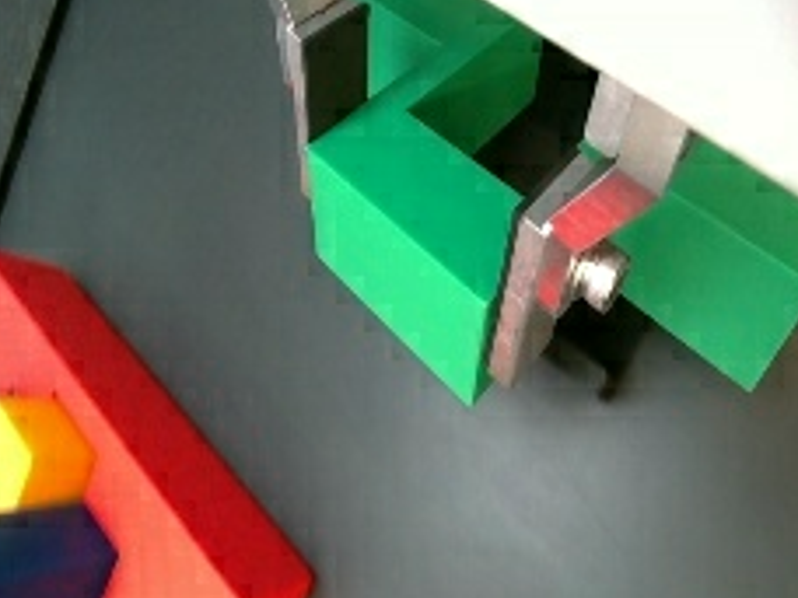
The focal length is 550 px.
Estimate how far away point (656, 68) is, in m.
0.066
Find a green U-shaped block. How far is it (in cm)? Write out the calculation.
Pixel: (407, 218)
Endpoints: (308, 155), (512, 190)
Size in pixels = √((512 - 308)² + (190 - 155)²) = 207 px
Real size ≈ 5.8 cm
Depth = focal length · real size / size in pixels = 550 · 5.8 / 207 = 15.4 cm
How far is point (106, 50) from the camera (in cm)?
35.0
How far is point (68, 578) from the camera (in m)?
0.222
